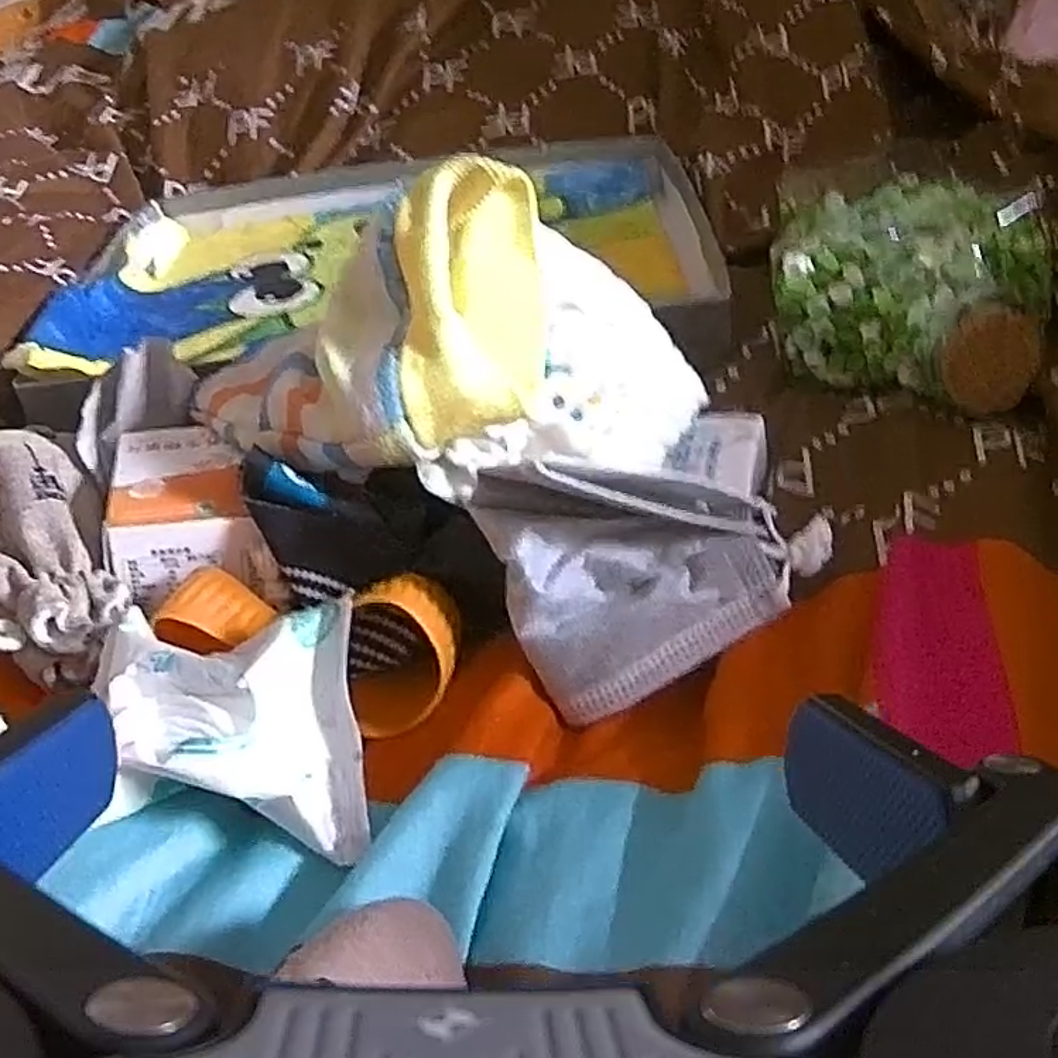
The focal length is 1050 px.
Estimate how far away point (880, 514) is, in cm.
35.0
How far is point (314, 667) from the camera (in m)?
0.29
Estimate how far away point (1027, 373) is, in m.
0.37
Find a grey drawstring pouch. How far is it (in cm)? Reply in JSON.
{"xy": [630, 574], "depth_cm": 32.1}
